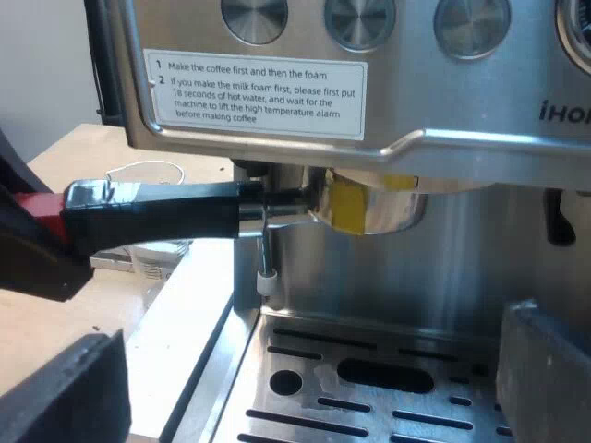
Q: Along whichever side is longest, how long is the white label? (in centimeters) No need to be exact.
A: I'd put the white label at 7 centimetres.
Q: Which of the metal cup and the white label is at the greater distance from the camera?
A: The metal cup is further.
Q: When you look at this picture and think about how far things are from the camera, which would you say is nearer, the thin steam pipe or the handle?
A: The handle is closest.
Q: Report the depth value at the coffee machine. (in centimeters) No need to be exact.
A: Estimated at 17 centimetres.
